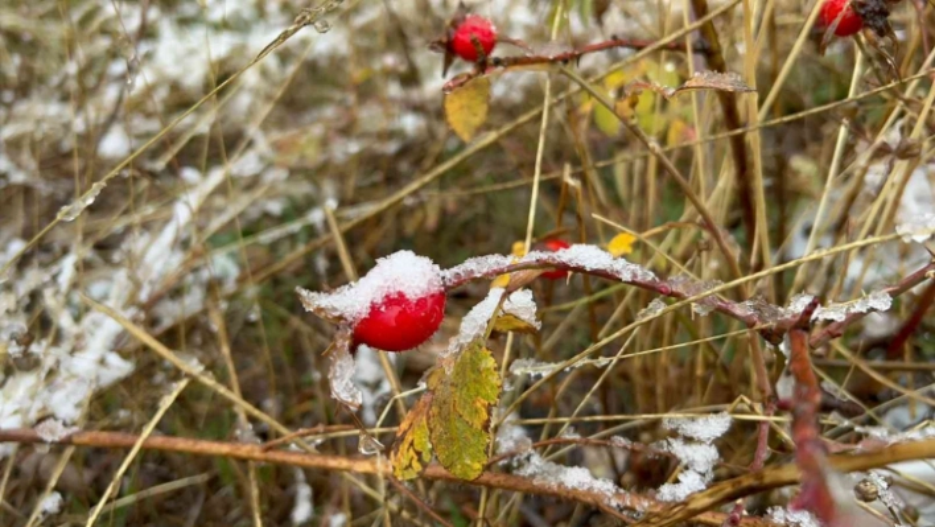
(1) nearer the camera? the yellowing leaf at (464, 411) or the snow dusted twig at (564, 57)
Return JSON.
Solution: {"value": "yellowing leaf"}
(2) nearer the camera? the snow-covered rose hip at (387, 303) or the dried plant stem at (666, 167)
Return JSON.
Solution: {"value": "snow-covered rose hip"}
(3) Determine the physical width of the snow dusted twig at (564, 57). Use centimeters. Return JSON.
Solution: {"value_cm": 0.2}
